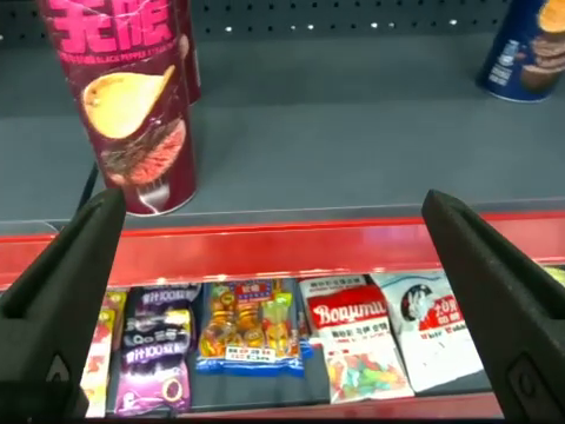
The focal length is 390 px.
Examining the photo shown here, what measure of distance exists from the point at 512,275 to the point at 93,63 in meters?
0.195

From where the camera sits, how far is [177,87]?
8.47 inches

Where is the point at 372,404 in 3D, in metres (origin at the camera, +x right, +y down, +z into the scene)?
(0.132, 0.284, 0.577)

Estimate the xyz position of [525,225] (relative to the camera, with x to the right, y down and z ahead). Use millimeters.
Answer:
(166, 9, 279)

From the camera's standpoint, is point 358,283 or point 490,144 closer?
point 490,144

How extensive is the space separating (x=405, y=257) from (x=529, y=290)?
18.7 centimetres

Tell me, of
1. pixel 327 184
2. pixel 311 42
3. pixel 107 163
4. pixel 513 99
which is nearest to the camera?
pixel 107 163

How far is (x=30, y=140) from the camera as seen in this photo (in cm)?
31.0

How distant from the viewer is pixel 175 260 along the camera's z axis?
0.841ft

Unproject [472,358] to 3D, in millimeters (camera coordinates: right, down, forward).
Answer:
(291, 226, 616)

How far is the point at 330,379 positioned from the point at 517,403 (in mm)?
536

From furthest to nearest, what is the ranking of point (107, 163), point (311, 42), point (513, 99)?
point (311, 42)
point (513, 99)
point (107, 163)

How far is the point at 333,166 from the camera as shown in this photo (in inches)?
11.89

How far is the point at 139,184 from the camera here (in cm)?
23.7

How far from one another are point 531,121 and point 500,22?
20.6 centimetres

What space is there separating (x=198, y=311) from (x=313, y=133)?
41.2 cm

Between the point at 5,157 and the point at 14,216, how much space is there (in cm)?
7.3

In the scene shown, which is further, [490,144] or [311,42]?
[311,42]

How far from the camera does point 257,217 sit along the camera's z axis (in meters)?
0.262

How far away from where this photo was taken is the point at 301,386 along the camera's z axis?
573 millimetres

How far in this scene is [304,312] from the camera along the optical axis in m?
0.649

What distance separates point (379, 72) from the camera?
16.39 inches

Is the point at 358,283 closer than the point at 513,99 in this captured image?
No
